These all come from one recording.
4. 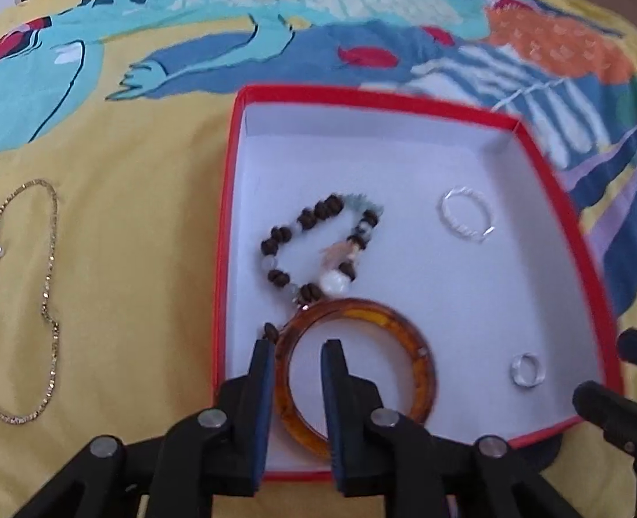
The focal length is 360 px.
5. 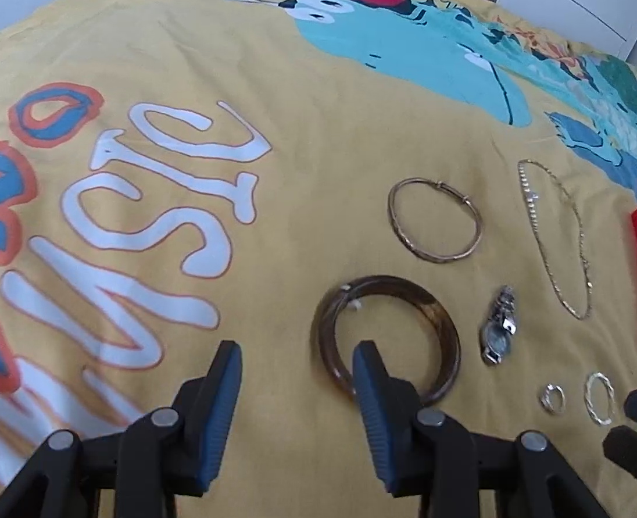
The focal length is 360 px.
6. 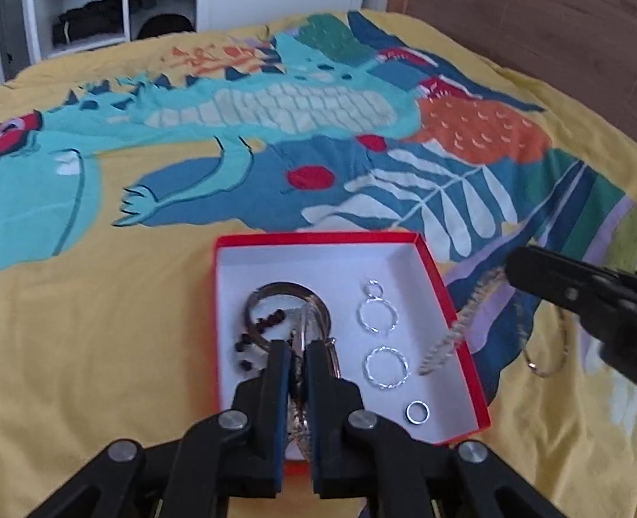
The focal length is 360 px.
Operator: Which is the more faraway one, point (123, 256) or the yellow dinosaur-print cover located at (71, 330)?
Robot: Point (123, 256)
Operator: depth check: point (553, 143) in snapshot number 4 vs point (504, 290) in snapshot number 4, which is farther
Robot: Point (553, 143) in snapshot number 4
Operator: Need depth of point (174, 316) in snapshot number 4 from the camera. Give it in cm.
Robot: 16.0 centimetres
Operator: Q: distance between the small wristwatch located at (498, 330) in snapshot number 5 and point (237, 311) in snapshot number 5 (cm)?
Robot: 15.1 centimetres
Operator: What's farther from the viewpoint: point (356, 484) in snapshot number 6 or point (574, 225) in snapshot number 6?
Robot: Point (574, 225) in snapshot number 6
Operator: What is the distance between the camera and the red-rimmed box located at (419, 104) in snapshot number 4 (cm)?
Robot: 21.6 centimetres
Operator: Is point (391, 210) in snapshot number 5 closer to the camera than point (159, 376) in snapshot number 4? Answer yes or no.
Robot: No
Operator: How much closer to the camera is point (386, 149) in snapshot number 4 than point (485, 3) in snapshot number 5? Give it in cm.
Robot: 55.9 centimetres
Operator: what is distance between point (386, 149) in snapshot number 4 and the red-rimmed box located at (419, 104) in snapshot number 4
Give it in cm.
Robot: 4.0 centimetres
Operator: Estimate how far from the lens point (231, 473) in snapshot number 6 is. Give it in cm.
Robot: 6.5 centimetres
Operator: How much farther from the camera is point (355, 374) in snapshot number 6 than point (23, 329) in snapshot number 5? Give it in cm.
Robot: 16.6 centimetres
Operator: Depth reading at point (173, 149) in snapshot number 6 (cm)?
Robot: 45.7 centimetres
